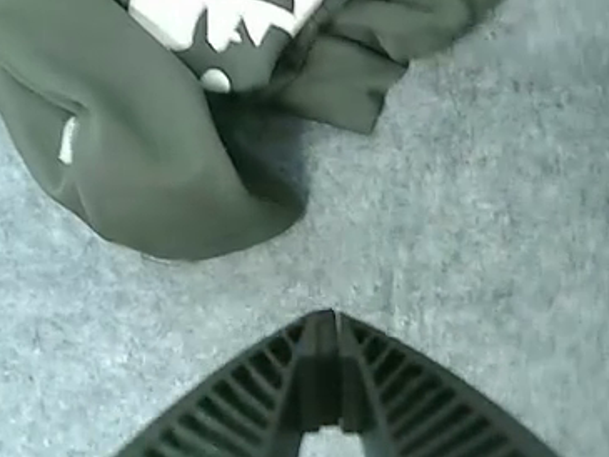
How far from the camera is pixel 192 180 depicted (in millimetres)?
253

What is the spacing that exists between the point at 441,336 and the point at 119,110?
138 mm

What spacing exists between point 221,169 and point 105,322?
0.323 ft

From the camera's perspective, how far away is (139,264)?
0.310m

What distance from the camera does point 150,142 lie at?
252 mm

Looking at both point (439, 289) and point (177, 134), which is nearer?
point (177, 134)

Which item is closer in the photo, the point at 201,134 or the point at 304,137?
the point at 201,134

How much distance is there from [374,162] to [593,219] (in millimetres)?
84

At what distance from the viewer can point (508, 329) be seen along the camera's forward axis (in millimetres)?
271

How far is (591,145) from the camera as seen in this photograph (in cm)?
26.5

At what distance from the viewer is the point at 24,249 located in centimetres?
32.3

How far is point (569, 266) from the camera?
266 millimetres

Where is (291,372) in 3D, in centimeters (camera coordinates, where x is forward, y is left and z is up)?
(11.4, 0.2, -2.2)

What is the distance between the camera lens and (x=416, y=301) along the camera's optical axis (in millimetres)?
280

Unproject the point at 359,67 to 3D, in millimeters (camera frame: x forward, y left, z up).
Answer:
(278, -20, 60)

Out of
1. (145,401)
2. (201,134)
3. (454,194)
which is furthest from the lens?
(145,401)

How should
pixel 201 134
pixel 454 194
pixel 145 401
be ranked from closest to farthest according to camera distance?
pixel 201 134 → pixel 454 194 → pixel 145 401

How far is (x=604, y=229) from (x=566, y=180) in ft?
0.073

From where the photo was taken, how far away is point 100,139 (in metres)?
0.253

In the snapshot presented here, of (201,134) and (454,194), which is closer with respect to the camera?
(201,134)

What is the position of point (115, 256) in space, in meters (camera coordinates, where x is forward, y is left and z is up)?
(0.313, 0.075, -0.011)

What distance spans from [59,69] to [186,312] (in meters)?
0.103

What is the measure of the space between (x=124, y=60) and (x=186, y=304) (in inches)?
3.94
